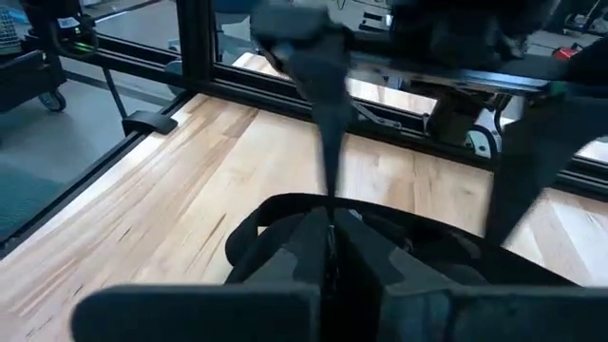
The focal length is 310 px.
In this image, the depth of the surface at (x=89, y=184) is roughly 0.30m.
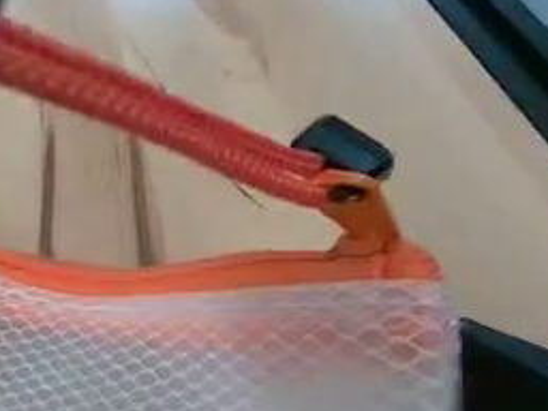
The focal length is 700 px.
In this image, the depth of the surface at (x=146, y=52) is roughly 0.26m.
